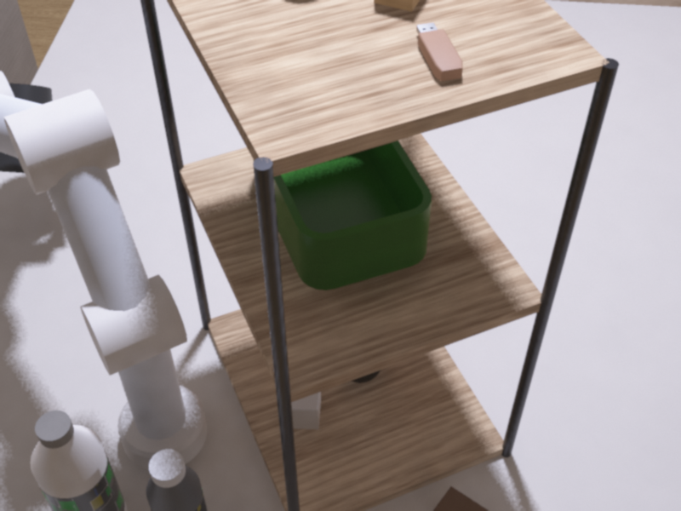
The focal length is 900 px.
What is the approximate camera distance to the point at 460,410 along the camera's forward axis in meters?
0.966

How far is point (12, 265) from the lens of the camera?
1.122 m

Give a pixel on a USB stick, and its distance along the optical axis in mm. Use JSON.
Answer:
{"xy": [439, 52], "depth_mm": 568}

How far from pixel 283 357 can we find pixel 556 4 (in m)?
1.064

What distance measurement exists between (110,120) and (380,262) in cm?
68.7

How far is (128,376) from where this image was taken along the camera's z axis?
836 millimetres

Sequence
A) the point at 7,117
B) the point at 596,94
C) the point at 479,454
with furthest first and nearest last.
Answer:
the point at 479,454 → the point at 7,117 → the point at 596,94

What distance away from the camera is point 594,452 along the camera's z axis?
37.26 inches

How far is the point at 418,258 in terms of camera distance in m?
0.780

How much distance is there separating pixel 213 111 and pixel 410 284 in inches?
25.51

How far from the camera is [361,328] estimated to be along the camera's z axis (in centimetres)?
73.8

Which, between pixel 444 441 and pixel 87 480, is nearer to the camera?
pixel 87 480

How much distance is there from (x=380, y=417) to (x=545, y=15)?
493mm

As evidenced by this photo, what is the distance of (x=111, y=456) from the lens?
3.098 feet

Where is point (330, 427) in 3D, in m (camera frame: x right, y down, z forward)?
(-0.010, 0.181, 0.953)

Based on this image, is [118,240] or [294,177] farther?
[294,177]

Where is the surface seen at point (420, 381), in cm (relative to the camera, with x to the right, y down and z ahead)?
(8.7, 13.8, 99.2)

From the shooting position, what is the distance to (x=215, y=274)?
1.111m
